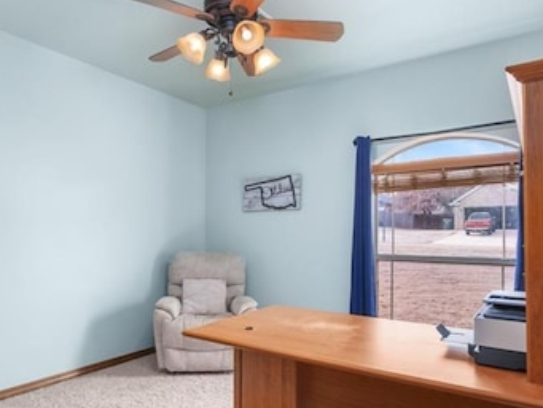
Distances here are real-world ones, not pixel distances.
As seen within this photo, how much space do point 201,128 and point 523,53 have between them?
3.04m

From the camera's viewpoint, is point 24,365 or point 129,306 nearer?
point 24,365

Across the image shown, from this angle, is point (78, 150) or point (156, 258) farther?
point (156, 258)

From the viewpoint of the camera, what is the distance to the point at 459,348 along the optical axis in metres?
1.61

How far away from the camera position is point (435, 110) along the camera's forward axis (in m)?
3.41

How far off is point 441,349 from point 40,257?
2859mm

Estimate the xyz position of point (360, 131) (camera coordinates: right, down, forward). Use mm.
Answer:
(782, -638, 3713)

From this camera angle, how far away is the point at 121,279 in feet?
11.8

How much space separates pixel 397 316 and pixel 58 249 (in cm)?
298

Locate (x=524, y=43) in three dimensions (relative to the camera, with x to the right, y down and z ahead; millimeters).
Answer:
(1819, -1147, 3124)

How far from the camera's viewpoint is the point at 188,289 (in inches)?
148

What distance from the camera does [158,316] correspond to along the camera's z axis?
3.32 m

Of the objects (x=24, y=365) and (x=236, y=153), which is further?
(x=236, y=153)

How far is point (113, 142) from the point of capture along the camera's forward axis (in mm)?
3592

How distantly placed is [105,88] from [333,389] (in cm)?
312

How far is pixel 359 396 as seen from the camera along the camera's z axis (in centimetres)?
177

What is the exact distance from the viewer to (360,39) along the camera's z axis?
3.11 m

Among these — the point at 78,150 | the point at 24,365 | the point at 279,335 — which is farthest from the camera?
the point at 78,150

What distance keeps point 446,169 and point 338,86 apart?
1237 mm

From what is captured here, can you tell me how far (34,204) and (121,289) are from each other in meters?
1.11

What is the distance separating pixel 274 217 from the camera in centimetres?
409

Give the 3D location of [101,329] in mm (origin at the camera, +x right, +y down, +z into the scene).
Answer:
(-1531, 1121, 3365)

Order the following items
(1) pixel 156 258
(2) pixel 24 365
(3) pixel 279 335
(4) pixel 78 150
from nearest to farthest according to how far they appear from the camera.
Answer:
(3) pixel 279 335
(2) pixel 24 365
(4) pixel 78 150
(1) pixel 156 258
